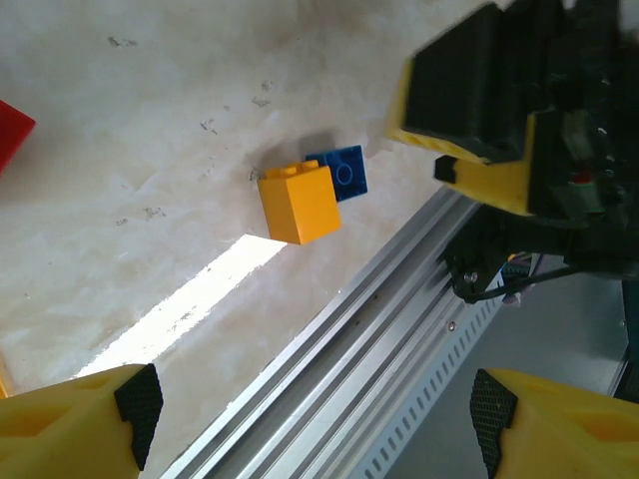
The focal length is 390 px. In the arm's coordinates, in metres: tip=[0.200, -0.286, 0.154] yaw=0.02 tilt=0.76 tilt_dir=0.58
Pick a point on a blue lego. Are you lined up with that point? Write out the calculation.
Blue lego: at (344, 162)
Where the gripper would land if it went straight down: (145, 292)
Offset right in the image ~ 0.116 m
Offset up in the image ~ 0.073 m
Image right, in the arm's axes = (cos(yaw), sin(yaw)) = (cos(0.02), sin(0.02)) = (1.000, 0.020)
Image up, in the arm's axes = (-sin(yaw), cos(yaw)) = (-0.020, 1.000)
Move = offset right * image right + offset up * image up = 0.116 * (1.000, 0.020) + 0.073 * (-0.020, 1.000) = (0.115, 0.075) m
Goal = tip + move = (0.200, -0.286) + (0.115, 0.075) = (0.315, -0.211) m
Length of the move = sqrt(0.115**2 + 0.075**2) = 0.137 m
Lined up (within 0.02 m)? 0.137 >= 0.02, so no
